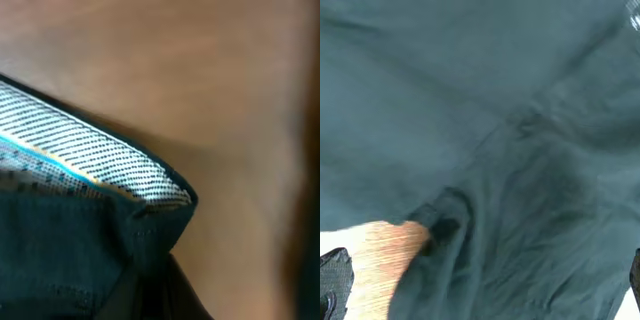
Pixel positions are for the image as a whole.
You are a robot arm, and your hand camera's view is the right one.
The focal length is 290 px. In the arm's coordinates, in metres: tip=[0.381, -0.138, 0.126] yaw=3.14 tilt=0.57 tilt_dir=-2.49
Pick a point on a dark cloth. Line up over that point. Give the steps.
Dark cloth: at (519, 133)
Spot straight below the gripper: (410, 184)
Error right in the image: about 0.096 m
Error up in the image: about 0.037 m
Image right, in the arm's axes = (cos(yaw), sin(yaw)) = (cos(3.14), sin(3.14)) = (-1.000, 0.002)
Image up, in the arm's axes = (-sin(yaw), cos(yaw)) = (-0.002, -1.000)
Move = error right * image right + error up * image up = 0.096 * (-1.000, 0.002) + 0.037 * (-0.002, -1.000) = (-0.096, -0.037) m
Target = tip + move = (0.381, -0.138) + (-0.096, -0.037) = (0.285, -0.175) m
Distance to move = sqrt((-0.096)^2 + (-0.037)^2) = 0.103 m
Already lined up (within 0.02 m)? 0.103 >= 0.02, so no
